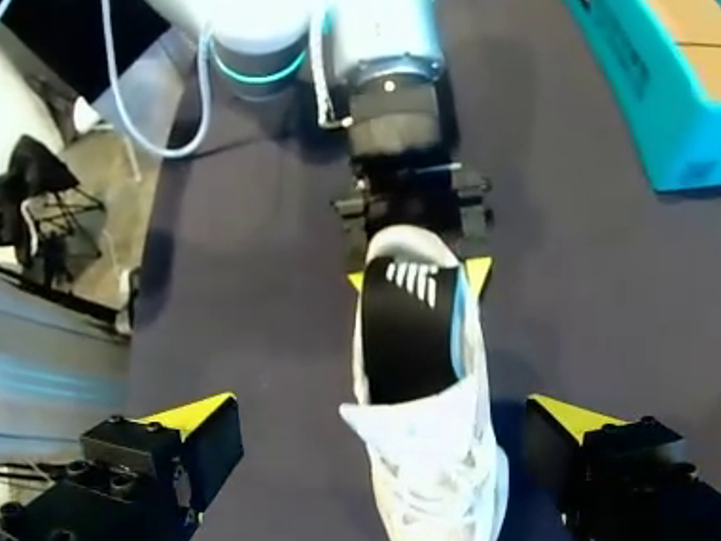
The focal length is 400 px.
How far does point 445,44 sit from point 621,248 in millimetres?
340

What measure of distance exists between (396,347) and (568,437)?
15.1 cm

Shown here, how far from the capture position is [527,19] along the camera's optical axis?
42.9 centimetres

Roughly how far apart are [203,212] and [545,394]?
45.2 cm

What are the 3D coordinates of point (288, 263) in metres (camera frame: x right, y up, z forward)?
(-0.078, 0.007, 0.428)

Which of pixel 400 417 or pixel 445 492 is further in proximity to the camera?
pixel 445 492

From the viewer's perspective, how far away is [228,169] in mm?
505

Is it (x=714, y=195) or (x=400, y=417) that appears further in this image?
(x=714, y=195)

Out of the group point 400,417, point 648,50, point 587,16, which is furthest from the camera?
point 587,16

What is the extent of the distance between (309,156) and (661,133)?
15.27 inches

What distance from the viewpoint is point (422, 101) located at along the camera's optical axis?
283 mm

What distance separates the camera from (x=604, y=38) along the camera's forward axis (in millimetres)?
335

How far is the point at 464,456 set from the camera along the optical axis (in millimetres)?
220

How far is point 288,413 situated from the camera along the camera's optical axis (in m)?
0.378

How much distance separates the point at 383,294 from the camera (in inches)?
9.23

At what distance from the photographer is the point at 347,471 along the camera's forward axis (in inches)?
13.45

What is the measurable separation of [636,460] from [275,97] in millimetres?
569

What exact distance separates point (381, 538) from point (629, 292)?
0.322 metres

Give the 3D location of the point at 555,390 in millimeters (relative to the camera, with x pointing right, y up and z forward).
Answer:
(166, -105, 304)

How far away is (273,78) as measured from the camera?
0.372 m

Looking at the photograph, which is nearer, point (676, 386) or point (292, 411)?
point (676, 386)

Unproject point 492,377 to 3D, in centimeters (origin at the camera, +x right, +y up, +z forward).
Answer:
(11.5, -9.4, 32.6)

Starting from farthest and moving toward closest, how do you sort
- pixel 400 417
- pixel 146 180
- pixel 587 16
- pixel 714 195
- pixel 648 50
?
pixel 146 180 → pixel 587 16 → pixel 714 195 → pixel 648 50 → pixel 400 417
